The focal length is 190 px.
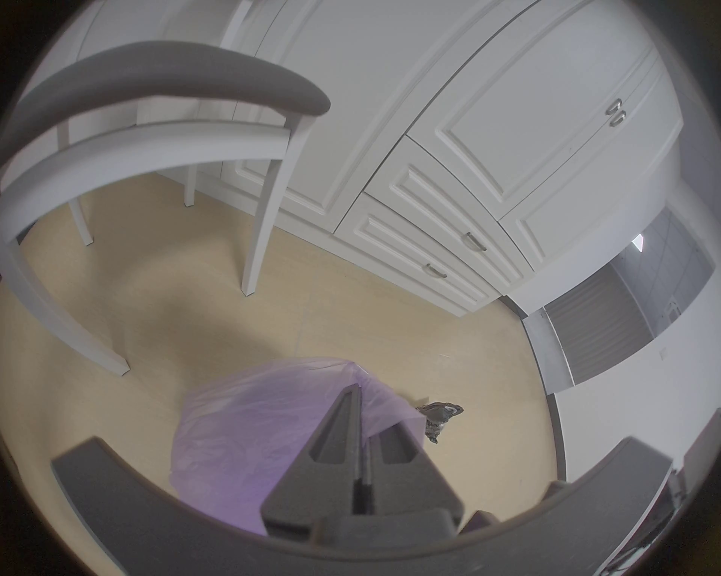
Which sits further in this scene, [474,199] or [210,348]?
[474,199]

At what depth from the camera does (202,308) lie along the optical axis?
1.196ft

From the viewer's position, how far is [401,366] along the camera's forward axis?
0.592 m

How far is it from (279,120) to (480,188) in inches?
21.74

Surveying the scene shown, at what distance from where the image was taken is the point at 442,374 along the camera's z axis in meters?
0.674

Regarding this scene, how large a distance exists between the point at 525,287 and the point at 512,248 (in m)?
1.442

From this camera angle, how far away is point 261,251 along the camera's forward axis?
1.138 feet

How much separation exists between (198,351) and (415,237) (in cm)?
65.8

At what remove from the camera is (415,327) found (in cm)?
73.7

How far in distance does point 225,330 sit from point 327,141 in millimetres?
502

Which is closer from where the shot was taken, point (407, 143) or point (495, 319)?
point (407, 143)

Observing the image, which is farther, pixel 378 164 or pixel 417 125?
pixel 378 164

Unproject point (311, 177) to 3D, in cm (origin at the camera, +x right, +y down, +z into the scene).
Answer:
(-13.2, -30.2, 47.5)

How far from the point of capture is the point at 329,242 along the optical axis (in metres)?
0.656

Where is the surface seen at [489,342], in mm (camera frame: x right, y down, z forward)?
(812, 338, 1064)

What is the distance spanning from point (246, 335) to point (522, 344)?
2186 millimetres

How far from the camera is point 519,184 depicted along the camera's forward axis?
0.421m

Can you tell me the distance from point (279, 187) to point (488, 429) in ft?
3.618

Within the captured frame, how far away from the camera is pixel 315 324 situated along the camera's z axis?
511 millimetres

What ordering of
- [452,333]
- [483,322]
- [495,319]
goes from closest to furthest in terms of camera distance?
[452,333], [483,322], [495,319]

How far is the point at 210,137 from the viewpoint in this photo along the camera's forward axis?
118mm

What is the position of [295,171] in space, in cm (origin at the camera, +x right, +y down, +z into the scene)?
(-17.5, -31.6, 46.3)

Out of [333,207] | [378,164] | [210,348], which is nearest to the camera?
[210,348]
